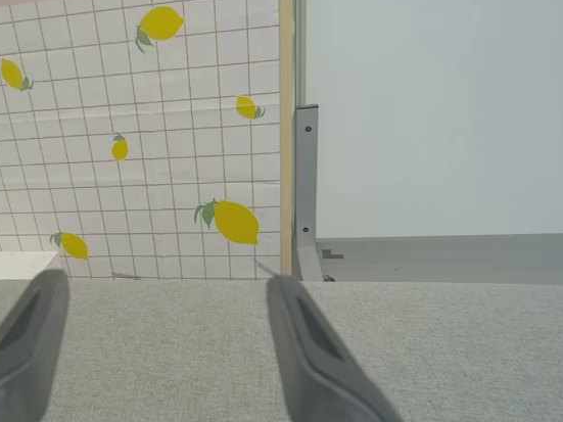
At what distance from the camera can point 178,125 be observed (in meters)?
0.857

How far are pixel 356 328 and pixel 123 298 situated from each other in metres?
0.189

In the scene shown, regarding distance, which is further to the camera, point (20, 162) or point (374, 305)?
point (20, 162)

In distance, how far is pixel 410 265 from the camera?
1135 mm

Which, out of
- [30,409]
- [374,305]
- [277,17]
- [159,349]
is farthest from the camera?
[277,17]

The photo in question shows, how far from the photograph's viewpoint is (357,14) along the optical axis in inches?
36.80

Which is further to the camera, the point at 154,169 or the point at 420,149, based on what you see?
the point at 420,149

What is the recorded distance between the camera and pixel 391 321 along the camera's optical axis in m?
0.394

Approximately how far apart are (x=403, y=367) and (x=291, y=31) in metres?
0.600

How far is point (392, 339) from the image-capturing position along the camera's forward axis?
0.372 meters

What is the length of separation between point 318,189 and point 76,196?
18.76 inches

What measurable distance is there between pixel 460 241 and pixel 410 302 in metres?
0.734

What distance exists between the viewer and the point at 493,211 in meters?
1.087

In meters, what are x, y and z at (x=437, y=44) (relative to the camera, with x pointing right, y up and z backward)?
(0.255, 0.280, -0.960)

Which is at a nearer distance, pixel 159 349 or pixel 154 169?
pixel 159 349

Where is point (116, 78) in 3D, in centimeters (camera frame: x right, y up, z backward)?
(-27.0, 22.5, -82.5)

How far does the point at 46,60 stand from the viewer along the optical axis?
81.0cm

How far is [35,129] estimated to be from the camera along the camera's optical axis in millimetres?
853

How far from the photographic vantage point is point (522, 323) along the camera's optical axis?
400 millimetres

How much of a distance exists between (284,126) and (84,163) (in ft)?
1.184

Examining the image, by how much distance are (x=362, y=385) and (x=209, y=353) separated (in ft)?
0.909

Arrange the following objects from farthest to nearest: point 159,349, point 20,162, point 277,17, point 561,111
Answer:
point 561,111
point 20,162
point 277,17
point 159,349

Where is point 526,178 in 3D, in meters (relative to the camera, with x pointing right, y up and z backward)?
(0.435, 0.057, -1.063)
